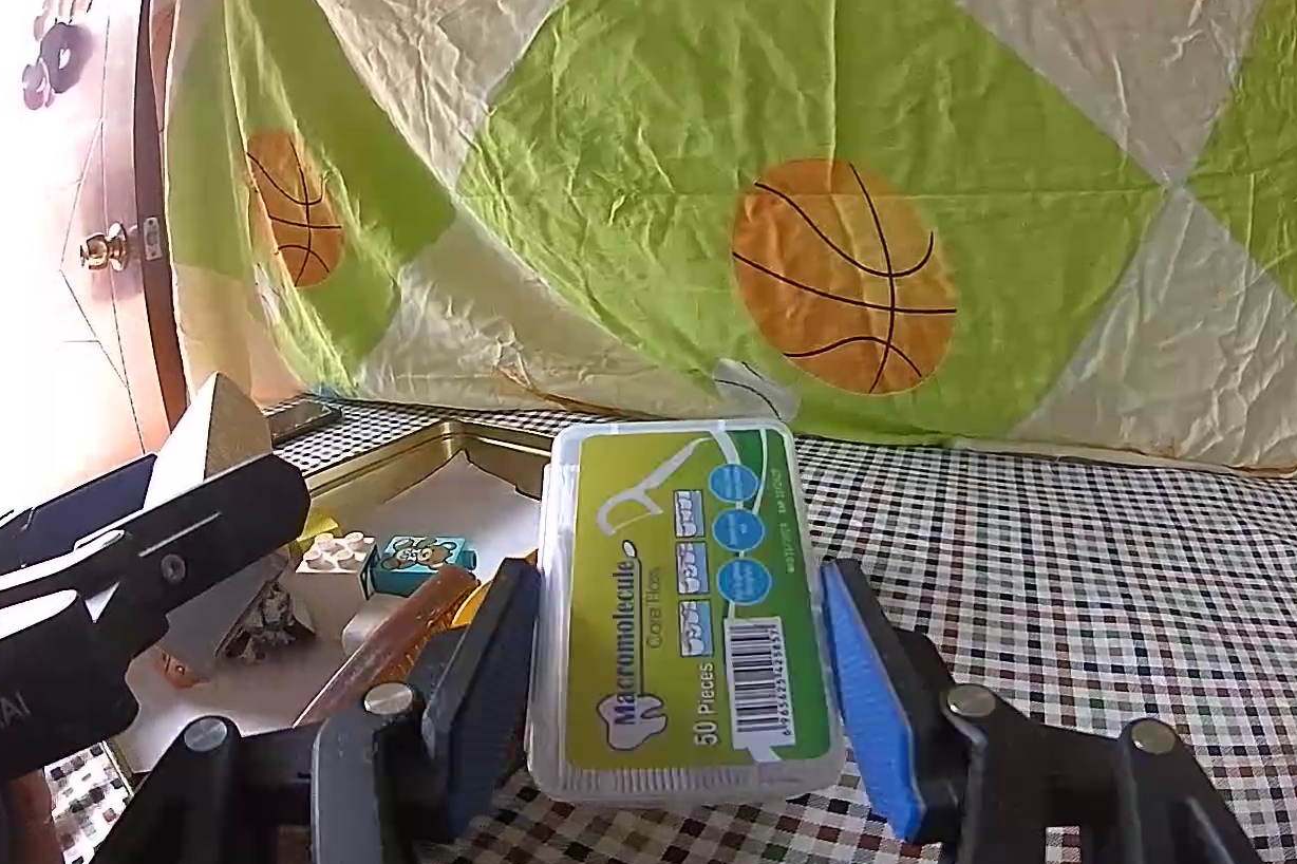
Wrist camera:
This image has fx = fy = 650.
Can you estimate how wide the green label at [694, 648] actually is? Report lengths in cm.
It measures about 4.2 cm.

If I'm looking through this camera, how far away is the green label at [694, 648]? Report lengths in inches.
About 4.0 in from the camera.

